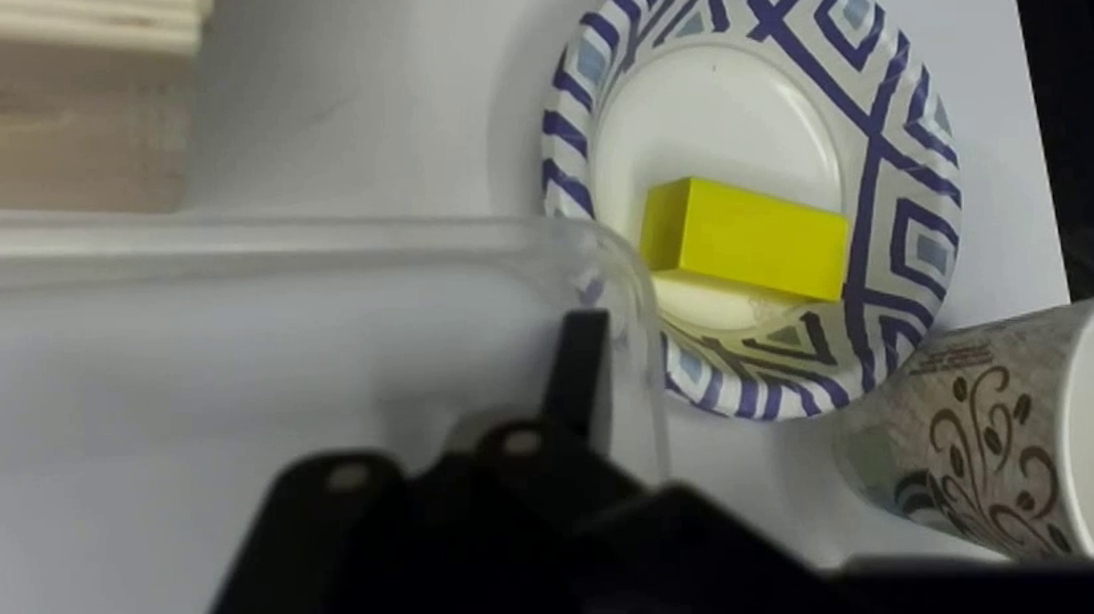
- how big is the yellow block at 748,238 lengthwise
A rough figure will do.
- Roughly 7 cm
